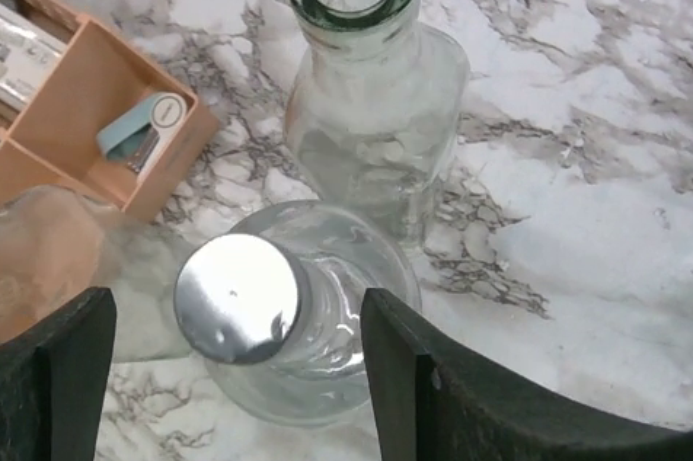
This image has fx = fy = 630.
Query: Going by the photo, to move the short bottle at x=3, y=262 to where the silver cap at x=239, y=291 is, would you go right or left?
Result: Right
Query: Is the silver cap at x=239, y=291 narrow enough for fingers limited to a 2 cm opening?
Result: No
